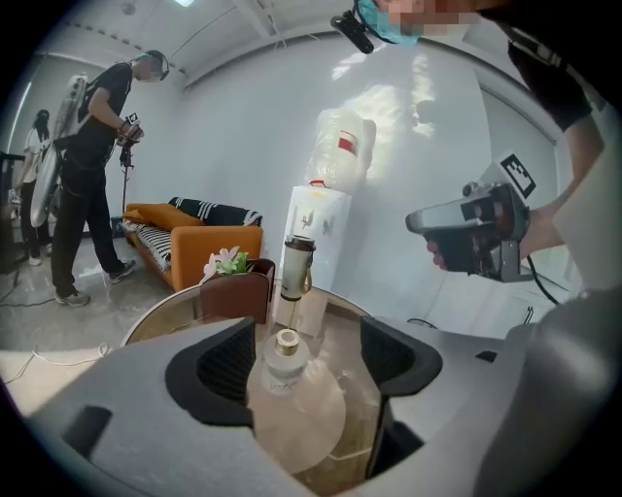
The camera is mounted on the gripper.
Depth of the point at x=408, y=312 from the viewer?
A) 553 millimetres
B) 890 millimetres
B) 890 millimetres
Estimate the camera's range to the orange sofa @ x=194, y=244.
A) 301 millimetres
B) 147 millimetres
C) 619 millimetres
C) 619 millimetres
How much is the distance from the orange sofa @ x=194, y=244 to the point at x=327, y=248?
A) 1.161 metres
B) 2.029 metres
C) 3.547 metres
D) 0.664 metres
D) 0.664 metres
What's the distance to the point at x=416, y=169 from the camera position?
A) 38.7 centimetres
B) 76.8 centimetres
B) 76.8 centimetres
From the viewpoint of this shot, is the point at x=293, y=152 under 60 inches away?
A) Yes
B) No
A) Yes
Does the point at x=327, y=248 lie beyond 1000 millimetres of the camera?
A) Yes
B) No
B) No
